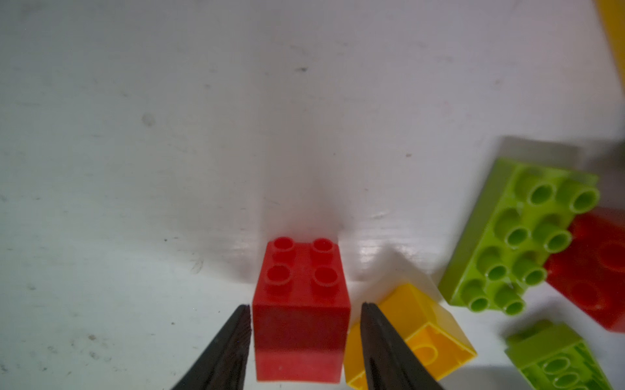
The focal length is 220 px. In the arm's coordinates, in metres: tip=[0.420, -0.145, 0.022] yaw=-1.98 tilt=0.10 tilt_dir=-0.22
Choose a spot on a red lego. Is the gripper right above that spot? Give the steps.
Red lego: at (300, 290)
Where the gripper would land: (306, 319)
Offset right in the picture ≈ -0.003 m
Offset up in the picture ≈ 0.026 m
Picture right, in the arm's axes = (cos(yaw), sin(yaw)) = (cos(-1.98), sin(-1.98)) = (-0.398, -0.917)
Picture up, in the arm's axes = (-sin(yaw), cos(yaw)) = (0.917, -0.398)
Move = offset right × picture right + offset up × picture up = -0.003 × (-0.398, -0.917) + 0.026 × (0.917, -0.398) = (0.025, -0.008) m
New position = tip + move = (0.420, -0.145) + (0.025, -0.008) = (0.445, -0.153) m
Length of the move = √(0.025² + (-0.008)²) = 0.026 m
Lined up (within 0.02 m)? 0.026 ≥ 0.02, so no
